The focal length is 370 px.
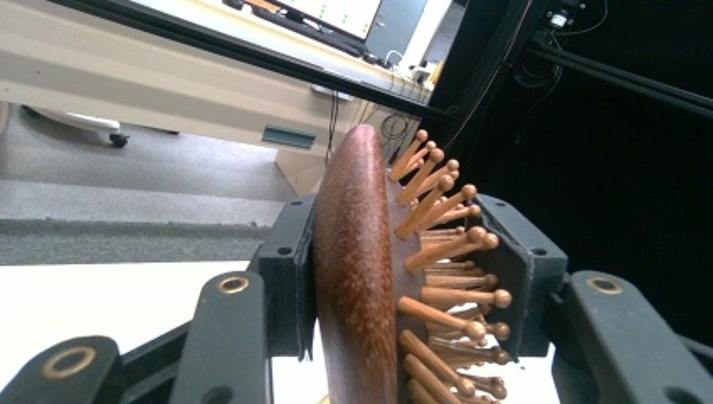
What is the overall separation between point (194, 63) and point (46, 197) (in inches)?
25.66

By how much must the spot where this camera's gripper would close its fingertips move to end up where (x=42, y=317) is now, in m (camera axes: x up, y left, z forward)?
(-0.072, 0.227, 0.137)

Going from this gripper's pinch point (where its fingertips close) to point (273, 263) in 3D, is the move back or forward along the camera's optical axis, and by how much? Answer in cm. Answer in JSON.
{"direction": "back", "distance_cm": 3.3}

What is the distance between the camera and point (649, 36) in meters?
1.017

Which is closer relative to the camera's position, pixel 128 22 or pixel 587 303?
pixel 587 303

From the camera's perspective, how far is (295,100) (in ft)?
4.348

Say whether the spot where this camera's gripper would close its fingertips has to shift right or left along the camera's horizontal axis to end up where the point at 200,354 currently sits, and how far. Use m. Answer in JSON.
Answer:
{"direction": "left", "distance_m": 0.034}

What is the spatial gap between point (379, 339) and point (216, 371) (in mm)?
31

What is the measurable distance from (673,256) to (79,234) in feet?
5.472

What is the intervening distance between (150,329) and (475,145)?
1270mm

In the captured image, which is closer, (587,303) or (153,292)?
(587,303)

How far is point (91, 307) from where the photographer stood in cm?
27.2

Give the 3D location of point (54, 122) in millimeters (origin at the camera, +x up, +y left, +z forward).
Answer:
(338, 1283, 1533)

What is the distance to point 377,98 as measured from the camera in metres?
1.111

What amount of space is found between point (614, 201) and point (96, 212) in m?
1.623

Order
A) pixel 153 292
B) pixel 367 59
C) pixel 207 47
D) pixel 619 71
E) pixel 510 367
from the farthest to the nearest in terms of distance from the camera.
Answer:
pixel 367 59
pixel 619 71
pixel 207 47
pixel 510 367
pixel 153 292

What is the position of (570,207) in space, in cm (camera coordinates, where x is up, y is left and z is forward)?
(-2.0, -68.7, 116.8)

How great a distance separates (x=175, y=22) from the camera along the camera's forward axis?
0.771 meters

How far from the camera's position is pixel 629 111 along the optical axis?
103.7cm

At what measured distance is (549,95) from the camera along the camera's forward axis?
125.8 centimetres

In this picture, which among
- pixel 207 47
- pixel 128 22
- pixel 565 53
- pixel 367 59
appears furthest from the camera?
pixel 367 59

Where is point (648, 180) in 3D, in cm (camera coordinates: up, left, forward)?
(5.7, -79.8, 99.3)

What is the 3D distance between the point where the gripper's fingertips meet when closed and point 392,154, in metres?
1.571

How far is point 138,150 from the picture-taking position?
1.607 m

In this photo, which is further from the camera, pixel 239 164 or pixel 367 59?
pixel 239 164

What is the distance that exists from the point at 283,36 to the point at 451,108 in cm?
62.0

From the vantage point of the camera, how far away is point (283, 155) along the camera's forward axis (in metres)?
1.985
